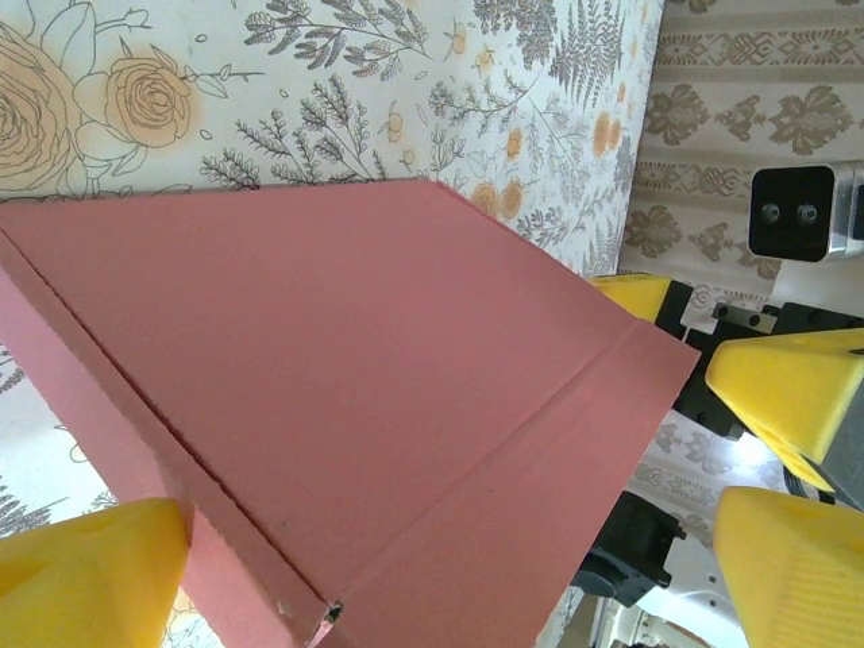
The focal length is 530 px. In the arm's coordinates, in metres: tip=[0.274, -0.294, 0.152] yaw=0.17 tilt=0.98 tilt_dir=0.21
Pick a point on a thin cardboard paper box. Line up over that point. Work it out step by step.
Thin cardboard paper box: at (397, 417)
Spot straight below the gripper: (392, 491)
Offset right in the image ≈ 0.020 m
Offset up in the image ≈ 0.002 m
Image right, in the arm's axes = (cos(yaw), sin(yaw)) = (cos(0.17), sin(0.17)) = (0.986, 0.169)
Image up, in the arm's axes = (-sin(yaw), cos(yaw)) = (-0.169, 0.986)
Move = offset right * image right + offset up * image up = 0.020 * (0.986, 0.169) + 0.002 * (-0.169, 0.986) = (0.019, 0.005) m
New position = tip + move = (0.274, -0.294) + (0.019, 0.005) = (0.293, -0.289) m
Distance to move = sqrt(0.019^2 + 0.005^2) = 0.01965 m
Already lined up (within 0.02 m)? 0.01965 < 0.02, so yes
